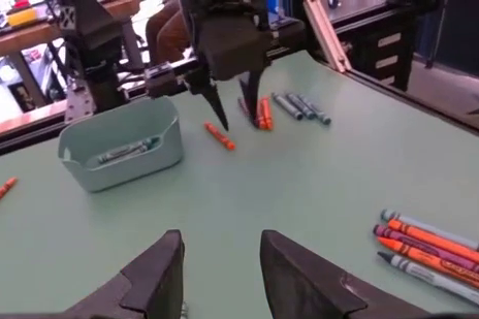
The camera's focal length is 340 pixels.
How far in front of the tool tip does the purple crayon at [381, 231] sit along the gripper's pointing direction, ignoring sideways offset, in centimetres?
15.2 cm

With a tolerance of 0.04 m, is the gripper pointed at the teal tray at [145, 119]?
no

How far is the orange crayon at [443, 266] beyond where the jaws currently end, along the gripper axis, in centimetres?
11.2 cm

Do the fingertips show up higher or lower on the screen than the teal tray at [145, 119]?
lower

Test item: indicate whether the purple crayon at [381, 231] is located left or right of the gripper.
right

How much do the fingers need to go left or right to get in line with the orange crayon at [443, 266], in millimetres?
173 mm to the right

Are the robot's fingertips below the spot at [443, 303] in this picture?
no

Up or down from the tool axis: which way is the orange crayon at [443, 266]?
down

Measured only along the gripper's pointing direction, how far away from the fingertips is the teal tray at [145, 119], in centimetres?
38.0 cm

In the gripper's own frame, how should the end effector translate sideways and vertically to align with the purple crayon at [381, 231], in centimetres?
14.7 cm to the right; 7.2 cm down

